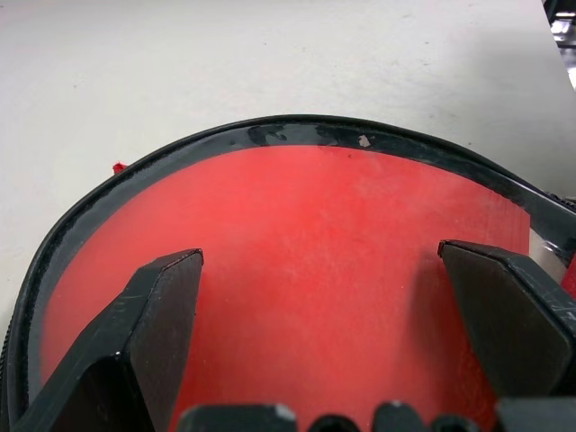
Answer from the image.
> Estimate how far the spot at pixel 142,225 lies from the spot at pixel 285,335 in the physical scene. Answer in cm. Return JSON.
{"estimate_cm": 6.7}
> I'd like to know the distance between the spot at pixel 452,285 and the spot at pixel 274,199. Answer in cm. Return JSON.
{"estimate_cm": 6.6}
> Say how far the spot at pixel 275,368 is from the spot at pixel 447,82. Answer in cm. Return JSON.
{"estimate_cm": 19.5}
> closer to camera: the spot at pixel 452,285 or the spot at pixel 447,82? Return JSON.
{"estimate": "spot at pixel 452,285"}
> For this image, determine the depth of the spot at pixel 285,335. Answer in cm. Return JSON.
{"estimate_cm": 9.8}
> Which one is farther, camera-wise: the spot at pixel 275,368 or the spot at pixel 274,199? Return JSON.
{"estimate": "spot at pixel 274,199"}
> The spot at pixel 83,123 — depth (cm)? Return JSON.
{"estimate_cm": 19.3}
